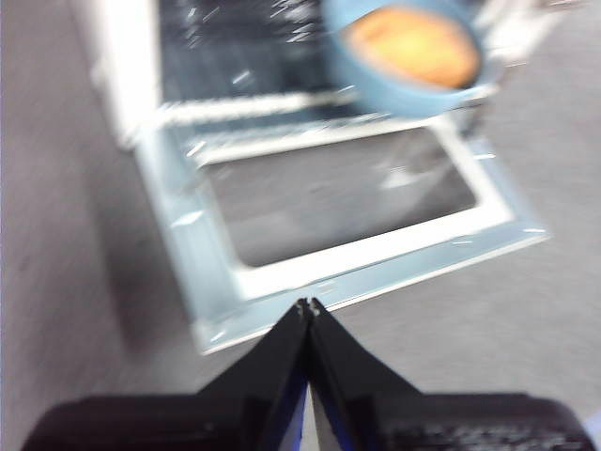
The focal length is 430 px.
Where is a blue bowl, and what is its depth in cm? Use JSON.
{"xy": [385, 93], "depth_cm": 30.9}
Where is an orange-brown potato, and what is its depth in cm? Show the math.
Location: (423, 46)
Edges: (348, 26), (479, 61)
Size in the image = √((479 - 348)² + (61 - 26)²) = 136 px
True size ≈ 11.2 cm
Depth = focal length · true size / size in the image = 430 · 11.2 / 136 = 35.4 cm
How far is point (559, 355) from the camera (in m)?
0.359
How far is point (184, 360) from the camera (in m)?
0.276
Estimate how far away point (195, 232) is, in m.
0.273
